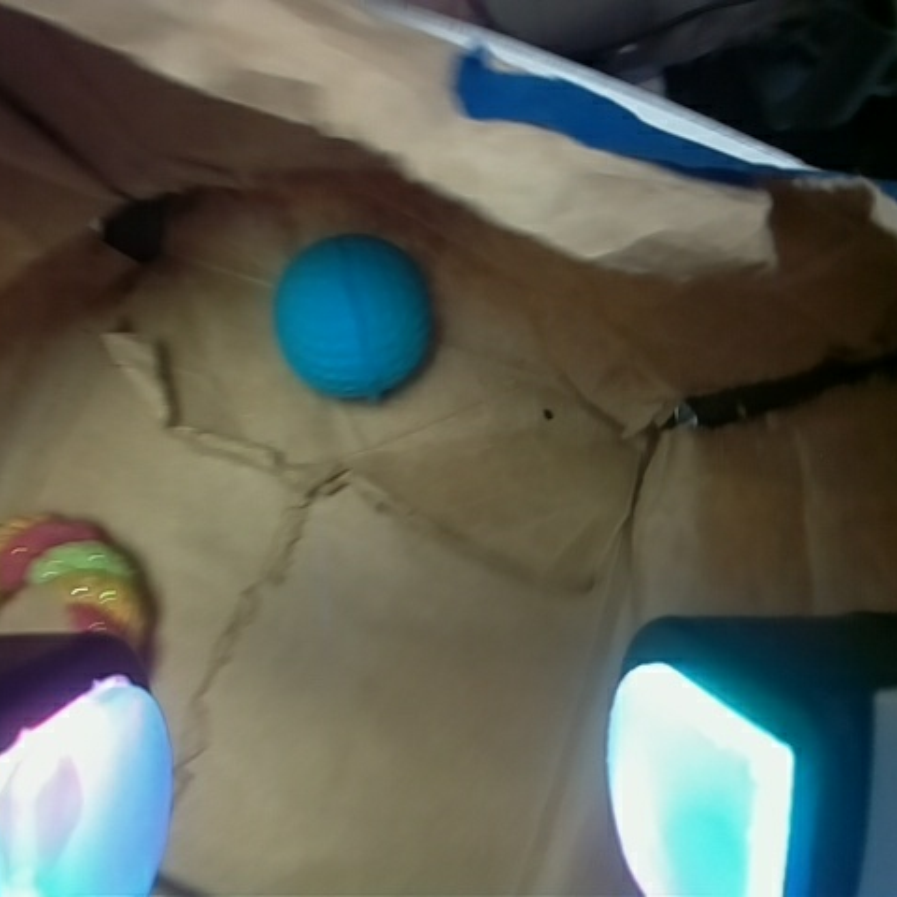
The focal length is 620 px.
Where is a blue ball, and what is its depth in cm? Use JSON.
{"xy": [352, 314], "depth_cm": 14.1}
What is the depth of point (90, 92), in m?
0.091
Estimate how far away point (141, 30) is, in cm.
6.6
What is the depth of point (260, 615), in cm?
15.6
